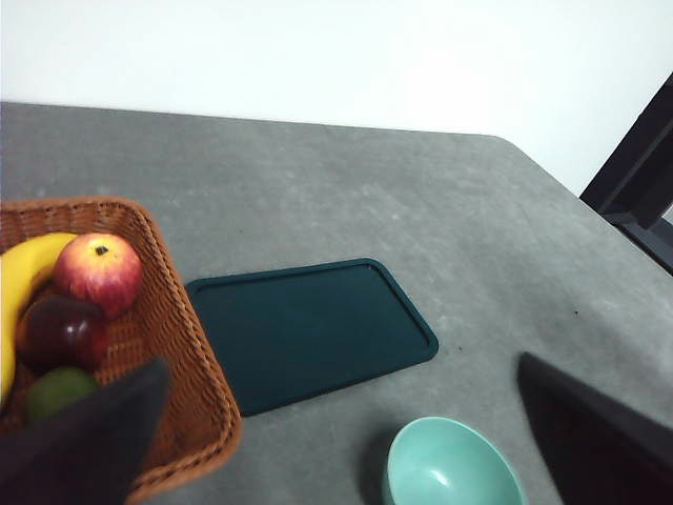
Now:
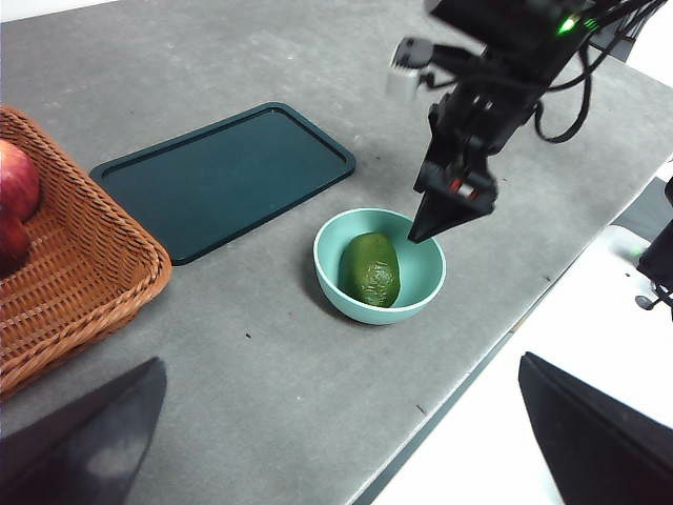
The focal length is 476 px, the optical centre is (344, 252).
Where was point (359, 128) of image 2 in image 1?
[446, 309]
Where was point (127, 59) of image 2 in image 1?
[250, 177]
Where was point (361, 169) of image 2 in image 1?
[441, 357]
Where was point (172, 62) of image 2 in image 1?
[289, 192]
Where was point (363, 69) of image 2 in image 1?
[460, 248]
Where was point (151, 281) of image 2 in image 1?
[217, 450]
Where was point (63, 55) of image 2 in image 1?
[196, 157]
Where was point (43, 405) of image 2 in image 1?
out of view
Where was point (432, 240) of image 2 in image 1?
[515, 484]
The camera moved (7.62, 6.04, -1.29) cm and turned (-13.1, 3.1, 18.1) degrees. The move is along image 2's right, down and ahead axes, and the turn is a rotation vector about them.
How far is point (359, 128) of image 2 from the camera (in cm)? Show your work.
Match in image 1: (446, 309)
Lens distortion: small
Corrected for the turn = (446, 309) rotated by (13.1, -3.1, -18.1) degrees = (416, 171)
Parallax in x = 416 - 359 = 57 px
Pixels from centre = 416 - 344 = 72 px
Depth = (focal length * move right - pixels from centre * move ahead) / parallax = (476 * 7.62 - 72 * (-1.29)) / 57 = (3627.12 - (-92.88)) / 57 = 3720 / 57 = 65.3 cm
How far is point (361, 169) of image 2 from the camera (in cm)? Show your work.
Match in image 1: (441, 357)
Lens distortion: small
Corrected for the turn = (441, 357) rotated by (13.1, -3.1, -18.1) degrees = (424, 218)
Parallax in x = 424 - 361 = 63 px
Pixels from centre = 424 - 344 = 80 px
Depth = (focal length * move right - pixels from centre * move ahead) / parallax = (476 * 7.62 - 80 * (-1.29)) / 63 = (3627.12 - (-103.2)) / 63 = 3730.32 / 63 = 59.2 cm
